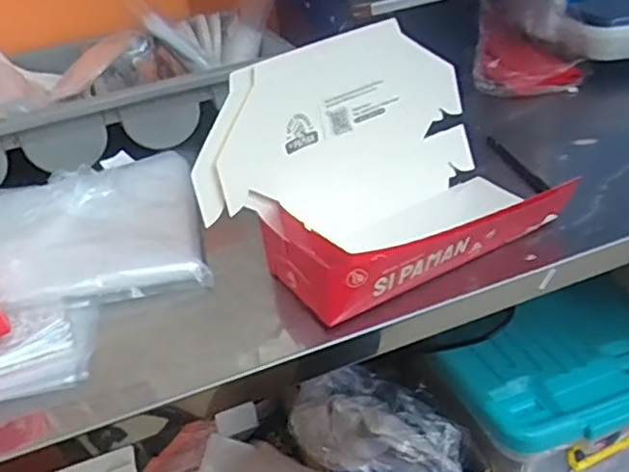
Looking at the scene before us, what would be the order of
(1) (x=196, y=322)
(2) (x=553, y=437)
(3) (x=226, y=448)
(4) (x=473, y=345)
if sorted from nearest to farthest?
(1) (x=196, y=322) < (2) (x=553, y=437) < (4) (x=473, y=345) < (3) (x=226, y=448)

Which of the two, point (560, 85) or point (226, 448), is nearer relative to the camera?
point (560, 85)

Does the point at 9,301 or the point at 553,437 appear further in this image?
the point at 553,437

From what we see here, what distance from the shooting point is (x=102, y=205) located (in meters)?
0.690

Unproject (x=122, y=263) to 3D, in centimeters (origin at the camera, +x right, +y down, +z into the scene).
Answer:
(-17.4, 2.5, 59.4)

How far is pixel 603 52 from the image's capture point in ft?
2.845

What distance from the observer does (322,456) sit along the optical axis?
3.377 feet

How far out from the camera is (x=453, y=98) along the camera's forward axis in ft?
2.235

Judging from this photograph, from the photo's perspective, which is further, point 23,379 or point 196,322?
point 196,322

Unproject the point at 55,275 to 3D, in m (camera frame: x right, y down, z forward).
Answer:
(-0.236, 0.035, 0.595)

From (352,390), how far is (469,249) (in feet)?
1.991

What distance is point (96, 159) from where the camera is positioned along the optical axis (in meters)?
0.811

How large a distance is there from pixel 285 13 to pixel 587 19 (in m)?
0.421

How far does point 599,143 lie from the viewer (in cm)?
90.3

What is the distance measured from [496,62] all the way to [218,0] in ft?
1.976

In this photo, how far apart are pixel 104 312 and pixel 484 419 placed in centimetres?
63.9

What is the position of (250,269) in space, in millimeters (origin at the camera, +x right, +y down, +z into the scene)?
(-59, 31, 603)

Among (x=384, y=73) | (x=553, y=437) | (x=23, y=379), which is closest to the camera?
(x=23, y=379)

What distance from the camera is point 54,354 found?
20.94 inches

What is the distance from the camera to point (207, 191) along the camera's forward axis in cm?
53.3

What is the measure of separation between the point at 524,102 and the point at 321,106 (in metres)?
0.391

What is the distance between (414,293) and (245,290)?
0.149 meters

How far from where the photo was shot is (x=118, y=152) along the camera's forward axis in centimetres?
81.2
